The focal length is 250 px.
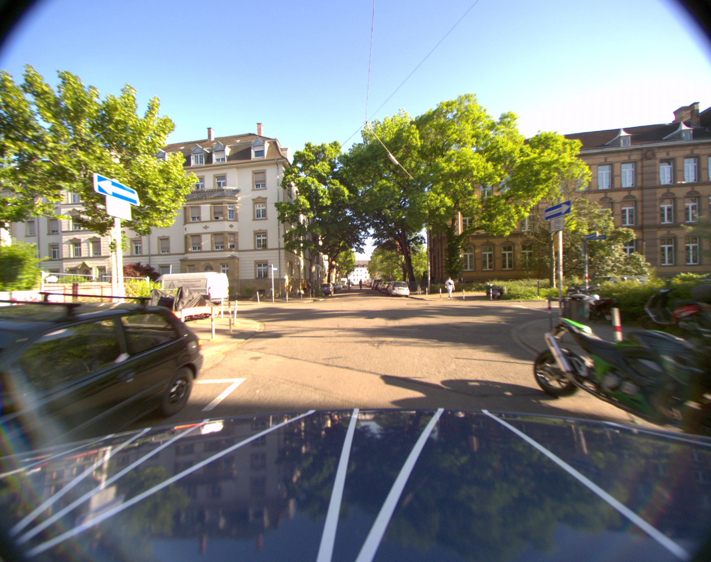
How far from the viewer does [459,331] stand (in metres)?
7.89

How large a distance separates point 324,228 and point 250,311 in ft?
39.9

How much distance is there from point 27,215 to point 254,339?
635 inches

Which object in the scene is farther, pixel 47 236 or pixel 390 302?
pixel 47 236

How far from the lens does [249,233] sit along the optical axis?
2632cm

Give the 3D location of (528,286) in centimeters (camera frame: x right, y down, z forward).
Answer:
(1329, 19, 1939)

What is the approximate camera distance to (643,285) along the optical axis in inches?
324

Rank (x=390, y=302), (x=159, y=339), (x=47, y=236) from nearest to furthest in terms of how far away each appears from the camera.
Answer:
1. (x=159, y=339)
2. (x=390, y=302)
3. (x=47, y=236)

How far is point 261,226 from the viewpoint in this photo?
85.5 ft

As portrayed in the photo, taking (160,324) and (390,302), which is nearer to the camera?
(160,324)

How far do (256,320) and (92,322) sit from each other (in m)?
9.39

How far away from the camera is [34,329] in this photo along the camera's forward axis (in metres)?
2.21

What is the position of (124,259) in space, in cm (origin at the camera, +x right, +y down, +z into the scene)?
(-2688, -279, 2895)

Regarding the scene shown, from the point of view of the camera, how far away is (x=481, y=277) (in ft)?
99.1

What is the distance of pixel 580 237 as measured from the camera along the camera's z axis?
73.6 feet

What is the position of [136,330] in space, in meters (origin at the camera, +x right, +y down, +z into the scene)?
(-2.36, 0.50, 2.68)

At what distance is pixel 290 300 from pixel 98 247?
990 inches

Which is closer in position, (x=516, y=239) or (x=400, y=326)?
(x=400, y=326)

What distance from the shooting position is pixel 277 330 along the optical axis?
9.07 meters

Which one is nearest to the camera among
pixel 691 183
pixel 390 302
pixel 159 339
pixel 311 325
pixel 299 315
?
pixel 159 339

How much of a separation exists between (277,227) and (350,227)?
305 inches

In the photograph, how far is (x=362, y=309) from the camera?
1393 centimetres

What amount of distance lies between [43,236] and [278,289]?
1248 inches
